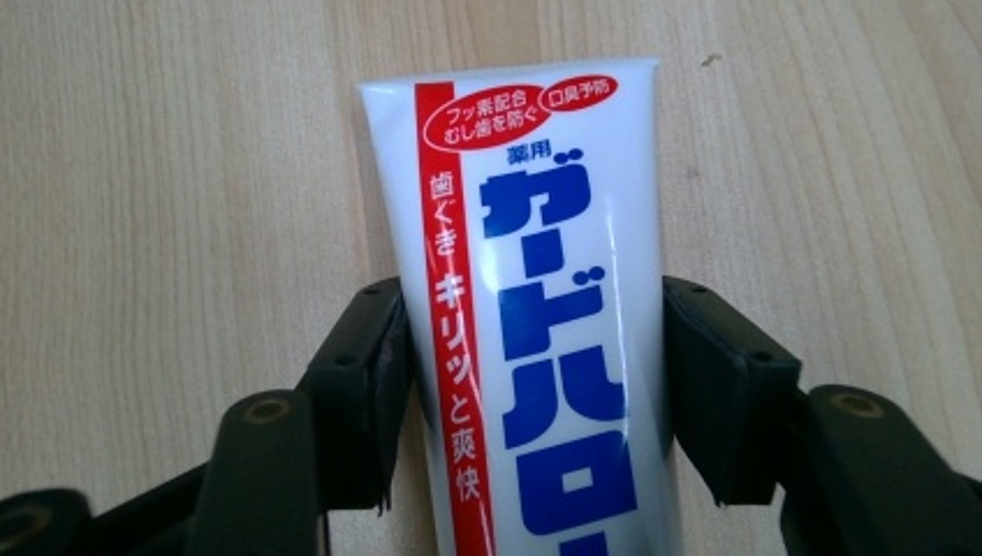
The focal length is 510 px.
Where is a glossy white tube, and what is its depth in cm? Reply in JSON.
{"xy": [545, 302], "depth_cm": 7.7}
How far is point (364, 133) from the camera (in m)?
0.113
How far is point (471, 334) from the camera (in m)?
0.077
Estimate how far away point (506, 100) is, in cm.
7.7
